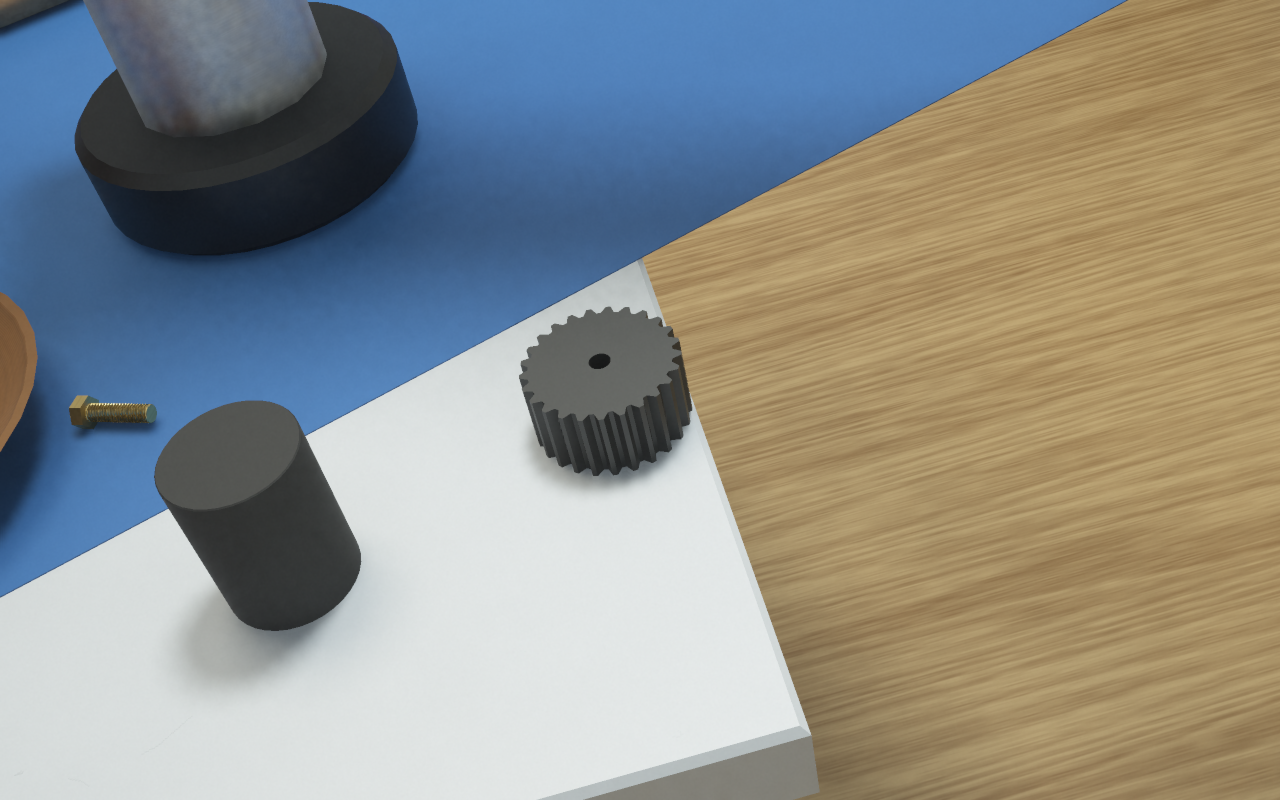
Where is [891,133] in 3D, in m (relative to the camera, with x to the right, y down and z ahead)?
(0.291, -0.308, 1.572)

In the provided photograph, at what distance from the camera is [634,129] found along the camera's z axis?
48.8 centimetres

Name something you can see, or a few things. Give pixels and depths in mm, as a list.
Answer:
- gear [606, 390]: 363 mm
- cylinder [259, 514]: 322 mm

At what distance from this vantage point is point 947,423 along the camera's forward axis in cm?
124.0

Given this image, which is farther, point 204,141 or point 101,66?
point 101,66

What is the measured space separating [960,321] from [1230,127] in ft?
1.38

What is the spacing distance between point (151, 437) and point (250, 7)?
14.5cm

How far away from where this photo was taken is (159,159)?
1.507 ft

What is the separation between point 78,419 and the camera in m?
0.41

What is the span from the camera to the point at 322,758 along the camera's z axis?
12.65 inches

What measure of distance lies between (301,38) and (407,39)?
0.10 meters

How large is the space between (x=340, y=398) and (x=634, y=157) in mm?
138

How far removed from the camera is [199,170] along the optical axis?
0.45m

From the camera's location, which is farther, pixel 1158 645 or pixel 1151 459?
pixel 1151 459

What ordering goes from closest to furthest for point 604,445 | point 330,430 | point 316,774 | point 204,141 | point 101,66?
point 316,774, point 604,445, point 330,430, point 204,141, point 101,66

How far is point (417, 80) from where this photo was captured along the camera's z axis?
53.8 cm

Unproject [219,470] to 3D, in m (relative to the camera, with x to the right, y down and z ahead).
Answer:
(-0.101, 0.017, 0.326)

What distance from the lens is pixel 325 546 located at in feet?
1.12
